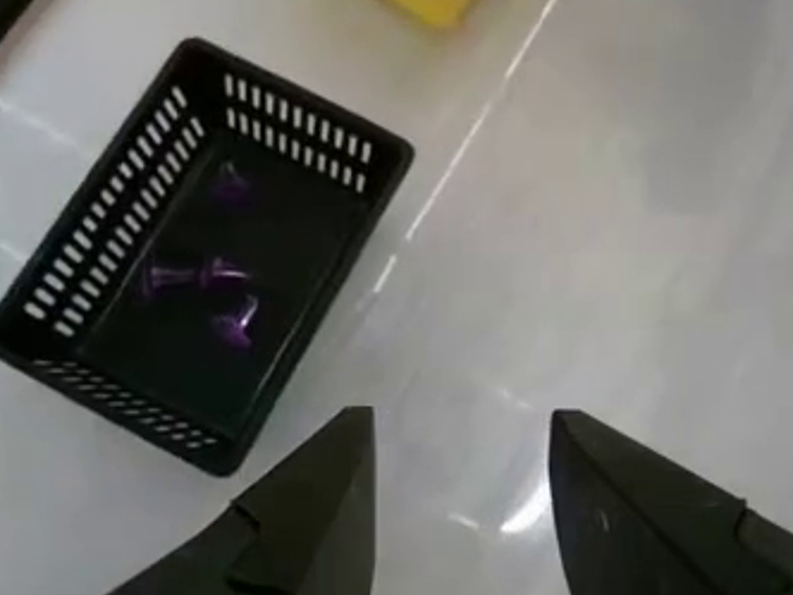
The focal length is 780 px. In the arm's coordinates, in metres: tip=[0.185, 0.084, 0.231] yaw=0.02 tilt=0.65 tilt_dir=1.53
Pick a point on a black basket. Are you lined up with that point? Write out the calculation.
Black basket: at (216, 221)
Where the gripper would land if it went straight down: (398, 514)
Offset right in the image ≈ -0.085 m
Offset up in the image ≈ 0.132 m
Image right, in the arm's axes = (cos(yaw), sin(yaw)) = (cos(0.02), sin(0.02)) = (1.000, 0.020)
Image up, in the arm's axes = (-sin(yaw), cos(yaw)) = (-0.020, 1.000)
Move = offset right × image right + offset up × image up = -0.085 × (1.000, 0.020) + 0.132 × (-0.020, 1.000) = (-0.088, 0.130) m
New position = tip + move = (0.185, 0.084) + (-0.088, 0.130) = (0.097, 0.214) m
Distance to move = √((-0.088)² + 0.130²) = 0.157 m
Lined up (within 0.02 m)? 0.157 ≥ 0.02, so no
